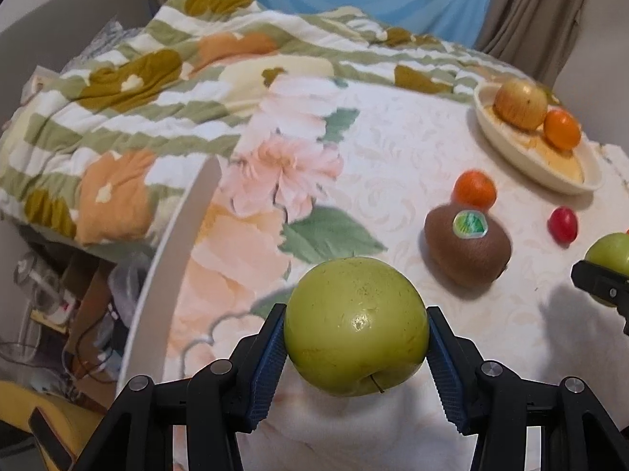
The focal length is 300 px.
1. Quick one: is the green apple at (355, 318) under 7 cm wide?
Yes.
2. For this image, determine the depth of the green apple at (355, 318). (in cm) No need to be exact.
9 cm.
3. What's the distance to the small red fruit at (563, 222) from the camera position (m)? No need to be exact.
0.22 m.
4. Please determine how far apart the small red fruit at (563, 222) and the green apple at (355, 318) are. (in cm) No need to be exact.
23 cm.
